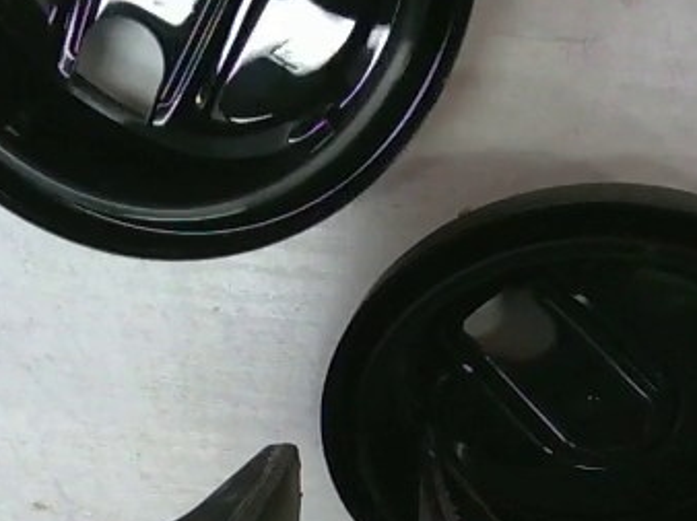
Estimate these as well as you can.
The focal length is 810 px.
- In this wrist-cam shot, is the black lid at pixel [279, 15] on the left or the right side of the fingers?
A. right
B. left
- B
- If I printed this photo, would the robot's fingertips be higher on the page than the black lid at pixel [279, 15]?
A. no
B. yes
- A
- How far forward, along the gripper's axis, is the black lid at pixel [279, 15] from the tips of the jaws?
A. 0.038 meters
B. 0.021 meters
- A
